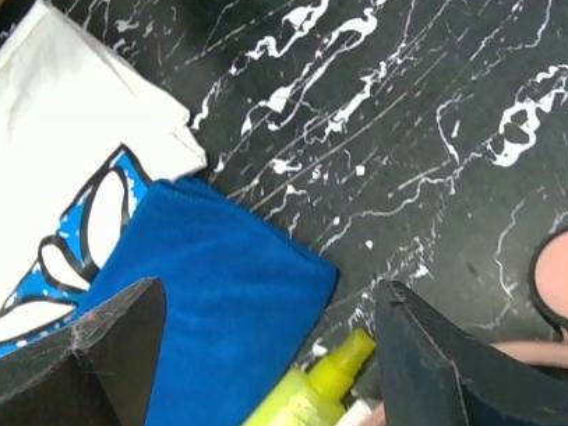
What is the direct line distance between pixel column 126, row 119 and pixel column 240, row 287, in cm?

roughly 15.5 centimetres

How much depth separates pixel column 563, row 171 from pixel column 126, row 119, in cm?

10.0 centimetres, approximately.

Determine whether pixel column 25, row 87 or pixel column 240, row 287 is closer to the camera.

Looks like pixel column 240, row 287.

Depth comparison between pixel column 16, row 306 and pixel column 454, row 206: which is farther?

Pixel column 16, row 306 sits farther back.

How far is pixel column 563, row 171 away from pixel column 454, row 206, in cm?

Somewhere around 6.4 centimetres.

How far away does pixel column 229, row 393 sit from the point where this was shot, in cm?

Pixel column 229, row 393 sits about 38.2 centimetres away.

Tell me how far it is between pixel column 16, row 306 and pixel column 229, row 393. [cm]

Roughly 18.0 centimetres in a straight line.

